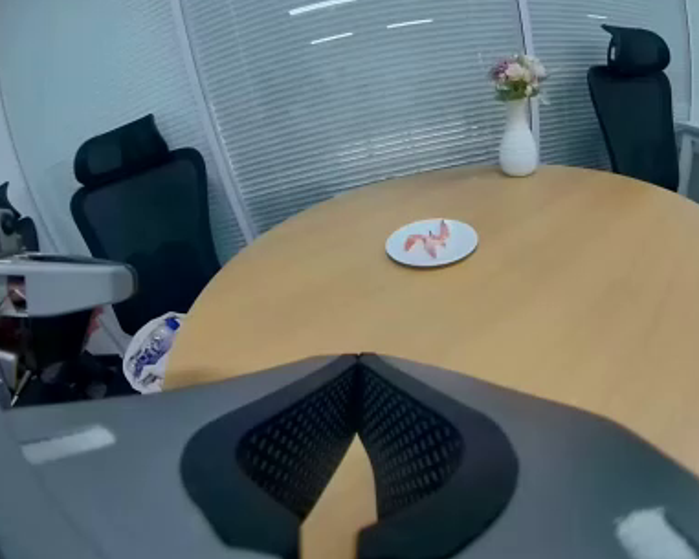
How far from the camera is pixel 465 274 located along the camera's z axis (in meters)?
0.38

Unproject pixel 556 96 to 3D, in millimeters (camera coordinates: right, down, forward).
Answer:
(699, -577, 650)

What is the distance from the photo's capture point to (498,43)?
58.1cm

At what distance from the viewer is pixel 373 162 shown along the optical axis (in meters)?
0.82

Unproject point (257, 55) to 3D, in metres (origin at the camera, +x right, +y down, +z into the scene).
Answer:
(-0.286, -0.653, 0.635)

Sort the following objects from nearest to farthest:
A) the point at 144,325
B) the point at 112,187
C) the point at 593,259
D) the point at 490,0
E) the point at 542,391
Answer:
the point at 542,391 < the point at 593,259 < the point at 490,0 < the point at 112,187 < the point at 144,325

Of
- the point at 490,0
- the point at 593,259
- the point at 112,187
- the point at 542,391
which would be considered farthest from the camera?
the point at 112,187

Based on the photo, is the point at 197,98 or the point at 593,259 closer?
the point at 593,259

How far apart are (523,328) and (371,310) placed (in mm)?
183

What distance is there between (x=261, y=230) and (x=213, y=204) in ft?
0.64

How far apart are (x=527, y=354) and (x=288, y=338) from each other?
273 millimetres

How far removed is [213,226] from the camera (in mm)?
949

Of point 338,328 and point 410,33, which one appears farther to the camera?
point 410,33

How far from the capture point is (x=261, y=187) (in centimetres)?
88.3

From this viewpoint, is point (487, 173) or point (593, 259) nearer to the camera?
point (593, 259)

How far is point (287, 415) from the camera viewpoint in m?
0.07

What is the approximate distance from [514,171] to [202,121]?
94.0 cm

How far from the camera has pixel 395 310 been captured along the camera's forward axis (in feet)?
1.16

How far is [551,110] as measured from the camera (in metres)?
0.68

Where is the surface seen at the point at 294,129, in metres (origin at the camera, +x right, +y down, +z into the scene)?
(-0.177, -0.462, 0.768)

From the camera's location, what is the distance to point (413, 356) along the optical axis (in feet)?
0.95

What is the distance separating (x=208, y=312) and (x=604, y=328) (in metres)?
0.54

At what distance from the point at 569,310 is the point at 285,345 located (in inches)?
13.33
